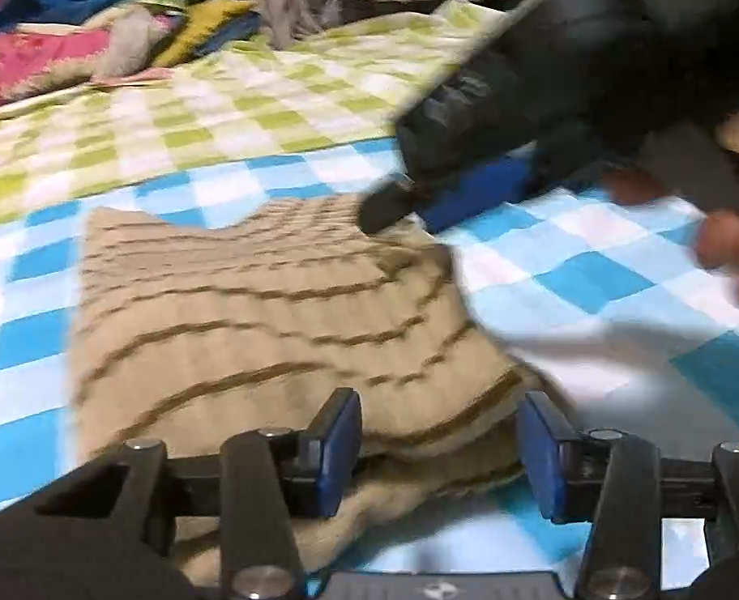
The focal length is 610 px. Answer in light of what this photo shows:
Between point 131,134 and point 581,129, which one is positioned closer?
point 581,129

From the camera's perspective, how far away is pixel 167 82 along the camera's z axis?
38.37 inches

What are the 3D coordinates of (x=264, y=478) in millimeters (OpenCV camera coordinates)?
(-16, 27, 89)

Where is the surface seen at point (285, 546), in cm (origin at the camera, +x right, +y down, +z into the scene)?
(-1.1, 3.1, 7.0)

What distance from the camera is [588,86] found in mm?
151

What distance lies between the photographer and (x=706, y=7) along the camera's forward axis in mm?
111

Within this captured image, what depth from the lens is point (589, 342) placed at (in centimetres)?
29.4

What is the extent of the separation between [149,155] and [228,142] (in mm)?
89

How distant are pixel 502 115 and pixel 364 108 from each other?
582 mm

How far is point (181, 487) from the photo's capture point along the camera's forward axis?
9.7cm

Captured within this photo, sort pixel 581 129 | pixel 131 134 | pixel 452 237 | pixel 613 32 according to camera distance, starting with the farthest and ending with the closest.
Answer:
pixel 131 134 > pixel 452 237 > pixel 581 129 > pixel 613 32

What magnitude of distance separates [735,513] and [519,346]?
0.759 feet

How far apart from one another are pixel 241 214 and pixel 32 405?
241 millimetres

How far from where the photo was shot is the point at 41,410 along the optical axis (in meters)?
0.281

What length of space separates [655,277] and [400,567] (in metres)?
0.245

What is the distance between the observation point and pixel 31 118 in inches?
35.09

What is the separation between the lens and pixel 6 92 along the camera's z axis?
139.5 cm

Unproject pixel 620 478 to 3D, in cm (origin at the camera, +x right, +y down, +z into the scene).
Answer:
(3.7, 2.8, 8.3)

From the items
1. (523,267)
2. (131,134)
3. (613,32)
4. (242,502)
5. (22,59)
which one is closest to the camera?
(242,502)

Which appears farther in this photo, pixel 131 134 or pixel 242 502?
pixel 131 134

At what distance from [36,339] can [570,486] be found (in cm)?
34.4

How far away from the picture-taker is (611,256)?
14.60 inches
